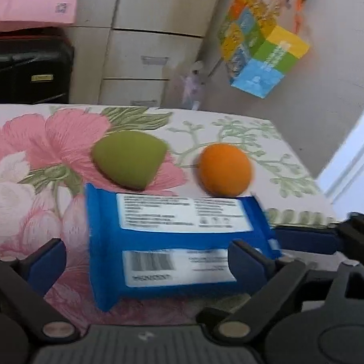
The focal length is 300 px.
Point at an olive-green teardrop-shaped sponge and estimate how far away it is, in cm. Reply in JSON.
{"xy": [129, 159], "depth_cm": 19.9}
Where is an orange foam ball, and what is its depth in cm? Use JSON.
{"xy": [225, 169], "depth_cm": 21.8}
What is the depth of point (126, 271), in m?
0.15
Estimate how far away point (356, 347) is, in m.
0.04
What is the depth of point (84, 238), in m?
0.18
